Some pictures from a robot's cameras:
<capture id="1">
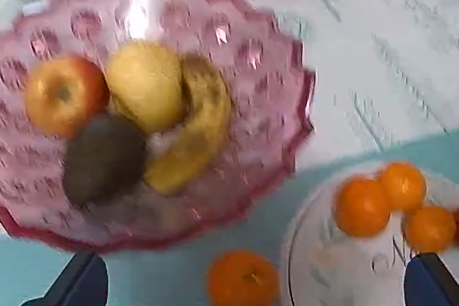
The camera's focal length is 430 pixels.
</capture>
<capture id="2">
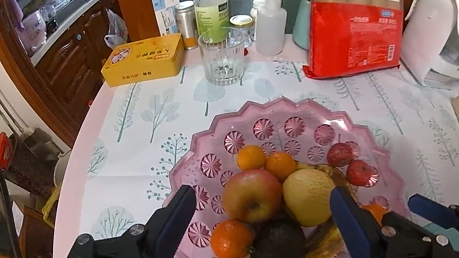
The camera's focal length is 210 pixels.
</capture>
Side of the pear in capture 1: left.
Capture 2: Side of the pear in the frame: right.
